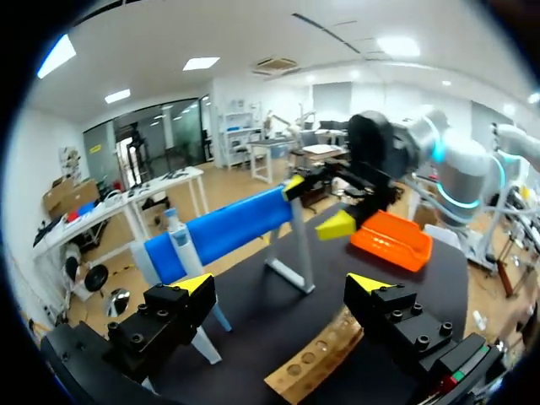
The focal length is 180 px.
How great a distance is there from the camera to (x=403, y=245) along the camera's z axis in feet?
1.349

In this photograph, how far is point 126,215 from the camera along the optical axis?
3.904ft

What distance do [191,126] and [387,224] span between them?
232.19 inches

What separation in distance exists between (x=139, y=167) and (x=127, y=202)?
1435 mm

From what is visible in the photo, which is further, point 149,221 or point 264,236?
point 149,221

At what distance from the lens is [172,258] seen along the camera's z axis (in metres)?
0.213

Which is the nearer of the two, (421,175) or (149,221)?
(421,175)

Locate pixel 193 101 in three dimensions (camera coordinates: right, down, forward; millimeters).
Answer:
(-2696, -3471, 4441)

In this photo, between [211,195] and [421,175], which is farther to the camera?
[211,195]

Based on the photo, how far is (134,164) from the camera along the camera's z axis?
207.9cm

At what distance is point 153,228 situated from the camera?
213.3 cm

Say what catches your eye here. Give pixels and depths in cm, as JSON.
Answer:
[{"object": "rack", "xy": [325, 359], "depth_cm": 22.6}]

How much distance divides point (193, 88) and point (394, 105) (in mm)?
5814

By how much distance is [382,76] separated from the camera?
2.941 m

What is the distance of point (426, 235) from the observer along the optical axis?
45.6 centimetres

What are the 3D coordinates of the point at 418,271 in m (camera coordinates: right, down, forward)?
(0.439, 0.190, 0.413)

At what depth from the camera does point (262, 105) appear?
4605 millimetres

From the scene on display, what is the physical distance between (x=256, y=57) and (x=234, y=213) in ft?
12.869
